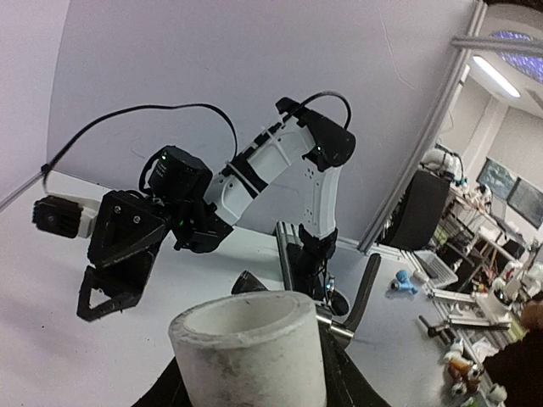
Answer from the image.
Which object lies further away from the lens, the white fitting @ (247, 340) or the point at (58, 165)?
The point at (58, 165).
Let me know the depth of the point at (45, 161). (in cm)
70 centimetres.
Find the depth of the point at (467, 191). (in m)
2.41 metres.
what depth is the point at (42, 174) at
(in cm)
68 centimetres.
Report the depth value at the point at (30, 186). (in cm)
62 centimetres.
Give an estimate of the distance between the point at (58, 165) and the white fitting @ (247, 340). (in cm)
91 centimetres.
